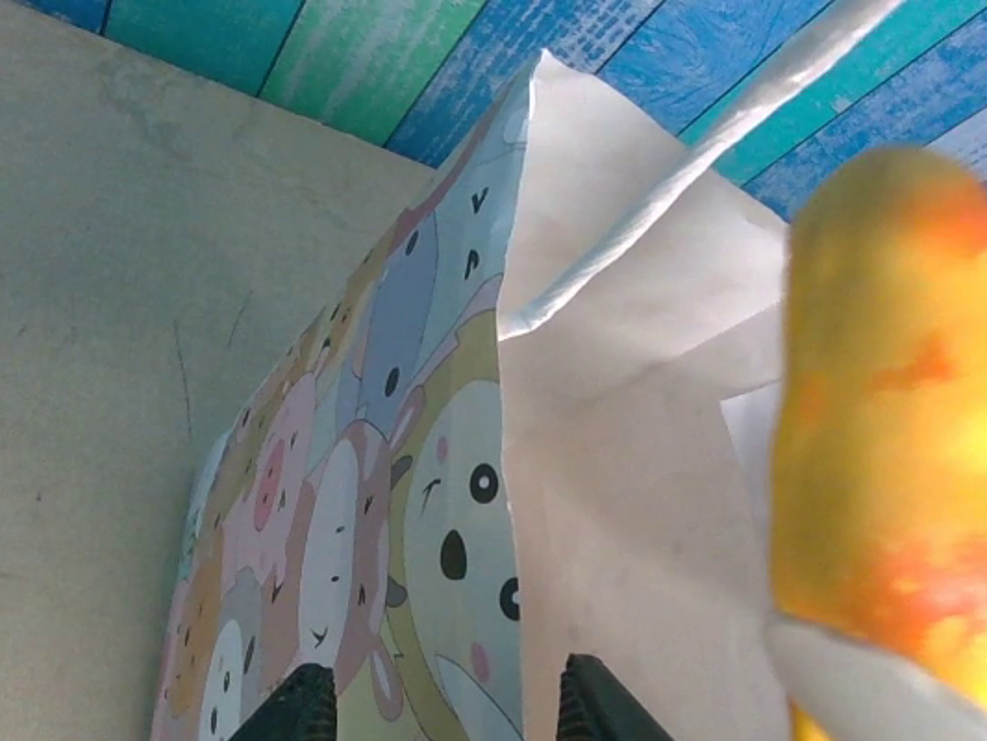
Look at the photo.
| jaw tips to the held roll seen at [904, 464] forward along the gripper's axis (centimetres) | 2 |
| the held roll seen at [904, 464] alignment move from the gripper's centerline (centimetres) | right: 6, then up: 3 |
